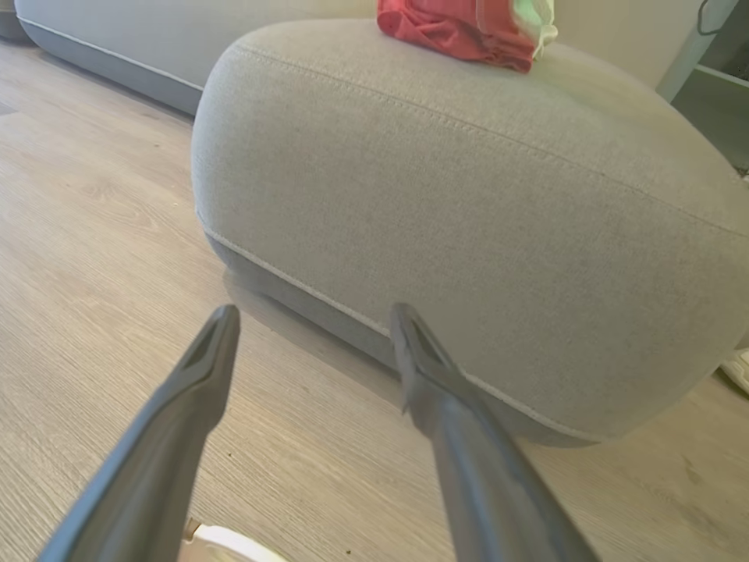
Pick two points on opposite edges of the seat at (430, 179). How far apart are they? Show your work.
Real size ≈ 53.2 cm
Endpoints: (214, 65), (738, 341)
Size in pixels = √((738 − 214)² + (341 − 65)²) = 592 px
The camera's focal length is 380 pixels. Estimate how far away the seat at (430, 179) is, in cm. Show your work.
Distance = focal length × real size ÷ size in pixels = 380 × 53.2 ÷ 592 = 34.1 cm
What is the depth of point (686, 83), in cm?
119.7
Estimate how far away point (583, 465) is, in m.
0.479
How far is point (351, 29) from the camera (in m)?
0.401
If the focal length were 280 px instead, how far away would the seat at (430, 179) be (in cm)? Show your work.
Distance = focal length × real size ÷ size in pixels = 280 × 53.2 ÷ 592 = 25.2 cm
